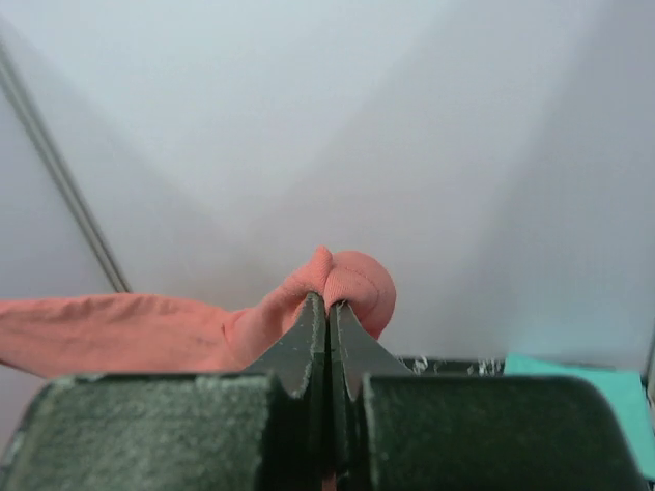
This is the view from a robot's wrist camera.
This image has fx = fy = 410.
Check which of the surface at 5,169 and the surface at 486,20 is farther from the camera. the surface at 5,169
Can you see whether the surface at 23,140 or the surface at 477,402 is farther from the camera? the surface at 23,140
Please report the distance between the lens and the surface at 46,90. 83.8 cm
